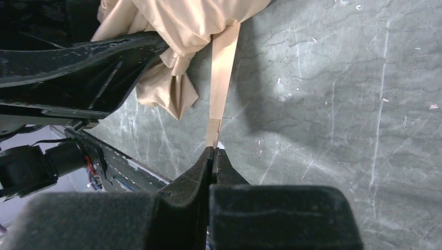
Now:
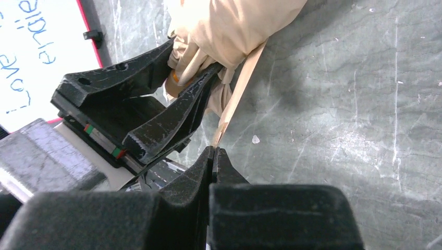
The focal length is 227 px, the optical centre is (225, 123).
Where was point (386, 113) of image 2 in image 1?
[366, 134]
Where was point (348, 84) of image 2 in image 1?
[326, 95]
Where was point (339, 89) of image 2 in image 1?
[314, 101]
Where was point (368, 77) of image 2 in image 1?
[349, 90]
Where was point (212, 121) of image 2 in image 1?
[173, 121]
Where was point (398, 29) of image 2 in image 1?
[389, 36]
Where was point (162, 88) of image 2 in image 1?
hidden
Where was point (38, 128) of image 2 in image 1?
out of view
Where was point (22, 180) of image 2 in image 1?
out of view
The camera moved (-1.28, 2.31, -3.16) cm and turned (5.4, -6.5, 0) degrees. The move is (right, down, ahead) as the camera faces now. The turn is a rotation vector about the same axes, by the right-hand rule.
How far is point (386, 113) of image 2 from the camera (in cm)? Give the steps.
In image 1: (366, 134)
Lens distortion: small
With the camera's turn undone = (366, 134) rotated by (-5.4, 6.5, 0) degrees = (406, 157)
Parallax in y = 157 - 113 = 44 px
Pixels from centre = 157 - 123 = 34 px
Depth = (focal length · move down - pixels from centre · move ahead) / parallax = (227 · 2.31 - 34 · (-3.16)) / 44 = (524.37 - (-107.44)) / 44 = 631.81 / 44 = 14.4 cm
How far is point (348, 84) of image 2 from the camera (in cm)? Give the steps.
In image 1: (326, 95)
Lens distortion: small
With the camera's turn undone = (326, 95) rotated by (-5.4, 6.5, 0) degrees = (358, 116)
Parallax in y = 116 - 84 = 32 px
Pixels from centre = 116 - 123 = -7 px
Depth = (focal length · move down - pixels from centre · move ahead) / parallax = (227 · 2.31 - (-7) · (-3.16)) / 32 = (524.37 - 22.12) / 32 = 502.25 / 32 = 15.7 cm
